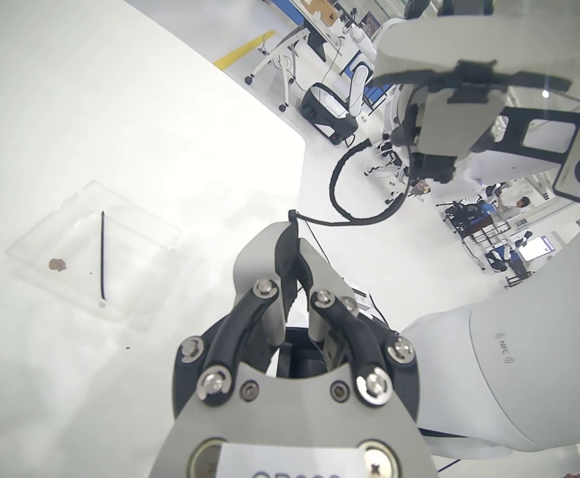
Question: Please tell me the depth of the spot at pixel (331, 235) as seen from the camera. (in cm) Digits only.
Answer: 185

Question: Please tell me the depth of the spot at pixel (291, 102) as seen from the camera. (in cm) Digits only.
Answer: 255

Question: Please tell me the depth of the spot at pixel (287, 68) as seen from the camera. (in cm) Digits only.
Answer: 256

Question: Please tell me the depth of the spot at pixel (157, 111) as seen from the camera. (in cm) Digits only.
Answer: 34

